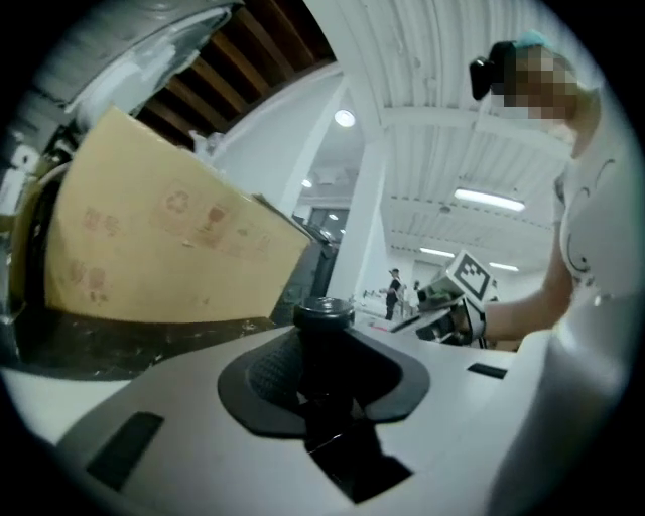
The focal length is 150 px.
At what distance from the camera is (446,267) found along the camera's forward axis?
175 mm

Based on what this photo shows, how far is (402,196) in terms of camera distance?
9.231 ft

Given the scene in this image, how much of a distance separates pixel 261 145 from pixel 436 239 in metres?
4.968

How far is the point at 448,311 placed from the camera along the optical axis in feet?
0.458

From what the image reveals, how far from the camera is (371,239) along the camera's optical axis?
1.374 m

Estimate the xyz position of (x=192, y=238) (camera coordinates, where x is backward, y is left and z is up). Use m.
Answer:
(-0.194, 0.196, 0.022)

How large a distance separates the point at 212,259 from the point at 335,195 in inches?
150.18

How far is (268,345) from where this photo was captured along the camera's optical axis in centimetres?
6.9

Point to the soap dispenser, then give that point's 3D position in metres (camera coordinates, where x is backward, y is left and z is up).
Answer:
(323, 334), at (-0.082, -0.002, -0.047)

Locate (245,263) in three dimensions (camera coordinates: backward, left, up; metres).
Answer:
(-0.291, 0.152, -0.022)

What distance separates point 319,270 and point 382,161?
4.486ft

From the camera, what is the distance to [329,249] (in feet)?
5.241

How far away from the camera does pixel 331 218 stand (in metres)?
4.094

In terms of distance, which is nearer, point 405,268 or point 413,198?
point 413,198

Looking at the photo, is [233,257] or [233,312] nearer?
[233,257]

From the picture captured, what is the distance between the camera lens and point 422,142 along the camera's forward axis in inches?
59.58

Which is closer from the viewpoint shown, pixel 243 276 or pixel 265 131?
pixel 243 276

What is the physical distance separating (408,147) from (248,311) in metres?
2.530
